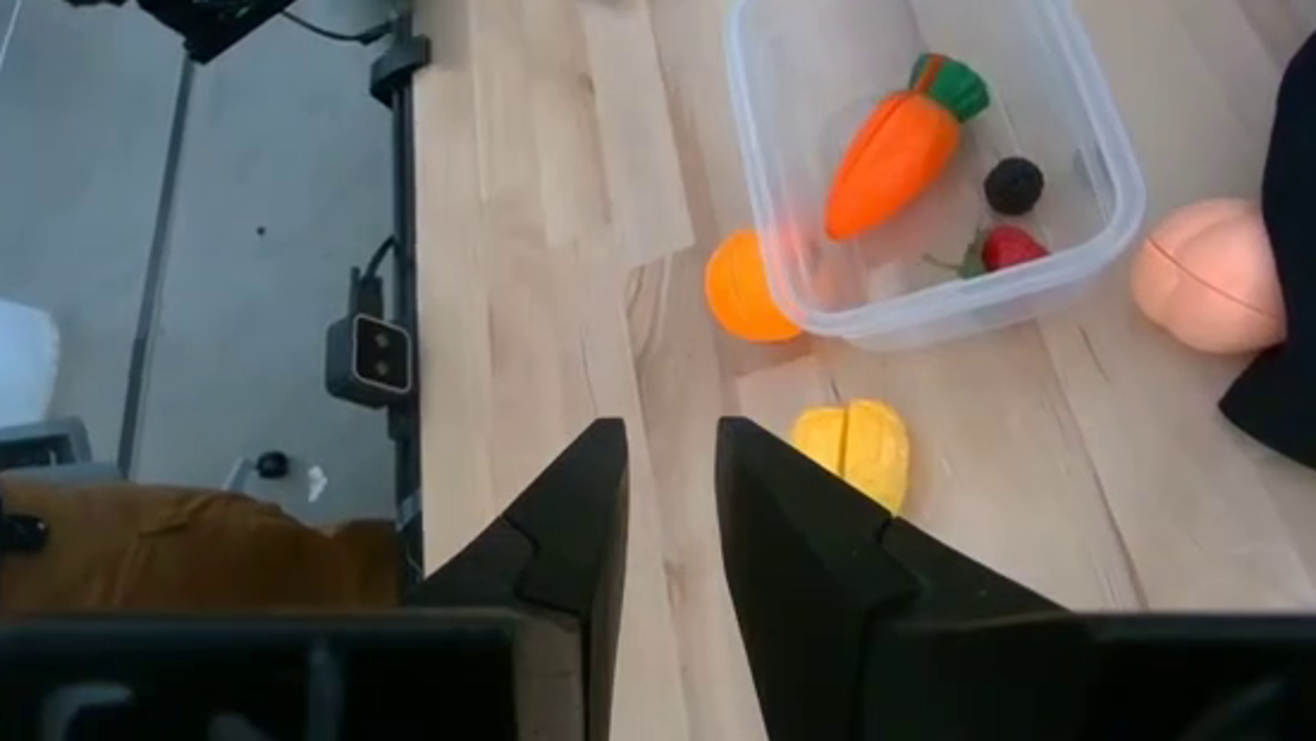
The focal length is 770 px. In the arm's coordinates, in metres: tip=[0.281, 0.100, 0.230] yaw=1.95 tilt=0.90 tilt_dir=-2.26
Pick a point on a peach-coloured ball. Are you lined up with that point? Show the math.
Peach-coloured ball: at (1209, 276)
Spot straight below the gripper: (956, 570)
Error right in the image ~ 0.099 m
Error up in the image ~ 0.086 m
Image right, in the arm's axes = (cos(yaw), sin(yaw)) = (cos(1.95), sin(1.95)) = (-0.370, 0.929)
Image up, in the arm's axes = (-sin(yaw), cos(yaw)) = (-0.929, -0.370)
Move = error right * image right + error up * image up = 0.099 * (-0.370, 0.929) + 0.086 * (-0.929, -0.370) = (-0.117, 0.060) m
Target = tip + move = (0.281, 0.100) + (-0.117, 0.060) = (0.164, 0.160) m
Length of the move = sqrt((-0.117)**2 + 0.060**2) = 0.131 m
Lined up (within 0.02 m)? 0.131 >= 0.02, so no
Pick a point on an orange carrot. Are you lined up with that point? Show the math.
Orange carrot: at (894, 156)
Spot straight below the gripper: (956, 570)
Error right in the image ~ 0.006 m, ignoring height (the point only appears left of the landing spot because of the viewpoint)
Error up in the image ~ 0.169 m
Image right, in the arm's axes = (cos(yaw), sin(yaw)) = (cos(1.95), sin(1.95)) = (-0.370, 0.929)
Image up, in the arm's axes = (-sin(yaw), cos(yaw)) = (-0.929, -0.370)
Move = error right * image right + error up * image up = 0.006 * (-0.370, 0.929) + 0.169 * (-0.929, -0.370) = (-0.159, -0.057) m
Target = tip + move = (0.281, 0.100) + (-0.159, -0.057) = (0.122, 0.043) m
Length of the move = sqrt((-0.159)**2 + (-0.057)**2) = 0.169 m
Lined up (within 0.02 m)? 0.169 >= 0.02, so no
